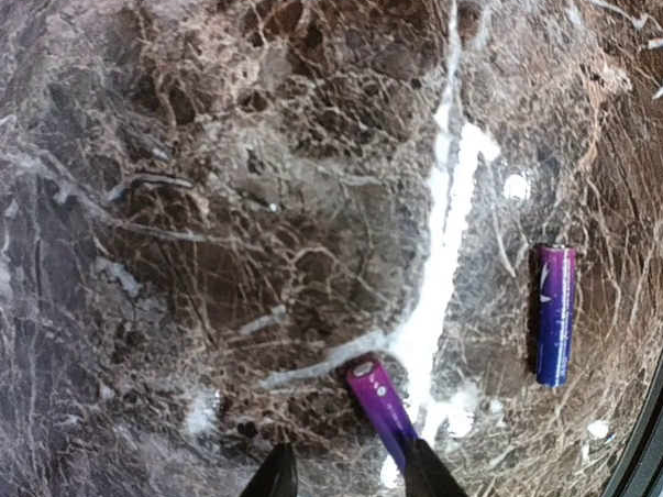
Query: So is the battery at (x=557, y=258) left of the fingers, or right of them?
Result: Right.
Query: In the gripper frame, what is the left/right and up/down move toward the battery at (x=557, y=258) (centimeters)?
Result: Right: 5.7 centimeters, then up: 4.9 centimeters.
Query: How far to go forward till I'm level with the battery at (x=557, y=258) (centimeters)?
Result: Approximately 2.3 centimeters.
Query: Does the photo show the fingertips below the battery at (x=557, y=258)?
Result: Yes.
